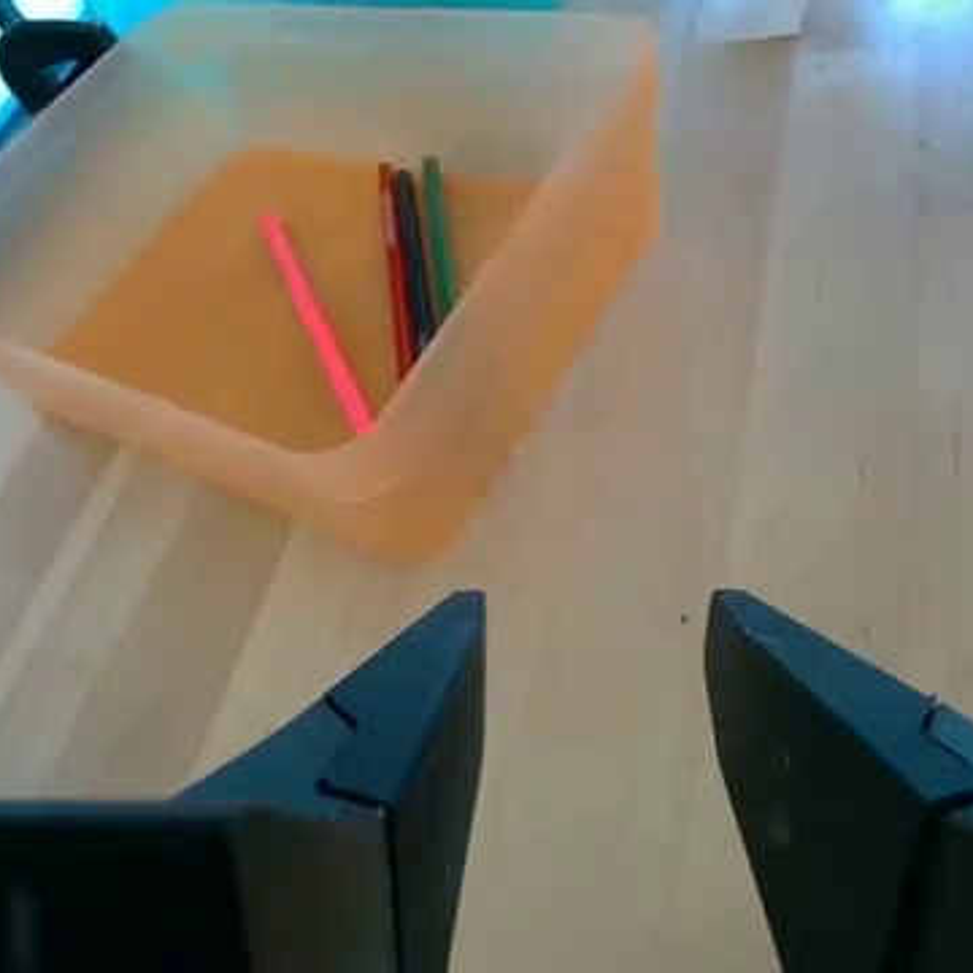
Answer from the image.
Q1. If the camera wanted to lean toward the orange bin at [85, 274], which way would it lean, left or right?
A1. left

Q2. If this photo were printed on thin paper and viewed from the printed side, on which side would the orange bin at [85, 274] be: right or left?
A2. left

